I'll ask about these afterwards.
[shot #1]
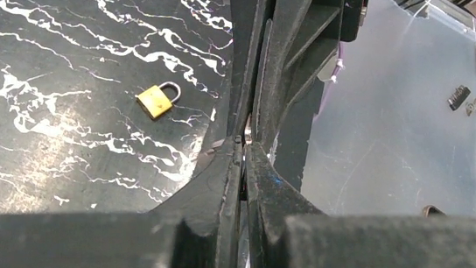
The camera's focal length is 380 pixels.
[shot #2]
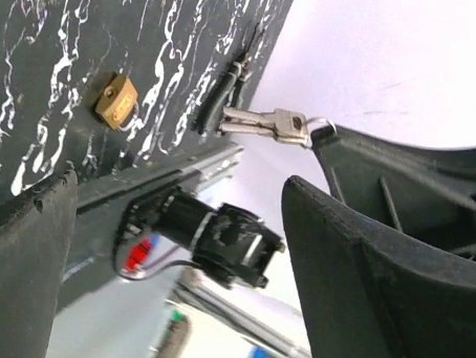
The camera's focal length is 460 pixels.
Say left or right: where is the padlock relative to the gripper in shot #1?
Left
